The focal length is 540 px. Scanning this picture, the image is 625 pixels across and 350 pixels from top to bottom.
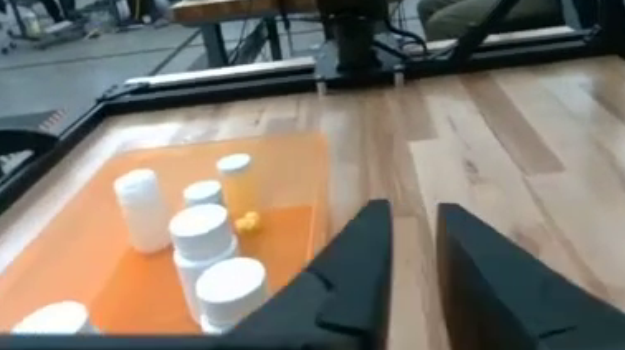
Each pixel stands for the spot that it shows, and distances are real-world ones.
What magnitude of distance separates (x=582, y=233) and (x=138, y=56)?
402.5 cm

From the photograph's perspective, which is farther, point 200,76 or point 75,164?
point 200,76

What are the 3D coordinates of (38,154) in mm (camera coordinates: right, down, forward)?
(-318, -26, 662)

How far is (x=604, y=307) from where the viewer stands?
0.06 m

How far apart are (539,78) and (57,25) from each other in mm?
4837

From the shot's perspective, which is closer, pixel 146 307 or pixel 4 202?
pixel 146 307

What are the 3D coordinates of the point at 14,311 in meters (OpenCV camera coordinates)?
(-0.174, 0.080, 0.340)

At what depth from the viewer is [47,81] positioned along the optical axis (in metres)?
3.83

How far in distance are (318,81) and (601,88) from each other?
365mm

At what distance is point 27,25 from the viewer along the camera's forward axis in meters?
4.64

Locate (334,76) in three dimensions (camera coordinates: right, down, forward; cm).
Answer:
(3.2, -13.6, 73.1)

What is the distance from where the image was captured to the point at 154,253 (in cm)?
45.2

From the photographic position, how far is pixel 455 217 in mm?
96

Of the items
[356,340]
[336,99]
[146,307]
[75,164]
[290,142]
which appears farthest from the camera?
[336,99]

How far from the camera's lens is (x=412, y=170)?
1.653 feet

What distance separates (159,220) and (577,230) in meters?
0.32

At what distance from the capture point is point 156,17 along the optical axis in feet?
15.09

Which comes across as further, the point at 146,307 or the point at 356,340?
the point at 146,307

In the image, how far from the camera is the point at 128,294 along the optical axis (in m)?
0.41

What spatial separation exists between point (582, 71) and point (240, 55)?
54.36 inches

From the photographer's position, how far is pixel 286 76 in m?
0.80

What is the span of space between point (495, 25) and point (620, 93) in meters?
0.19

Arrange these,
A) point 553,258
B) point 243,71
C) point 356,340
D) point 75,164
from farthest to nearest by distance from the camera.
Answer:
1. point 243,71
2. point 75,164
3. point 553,258
4. point 356,340
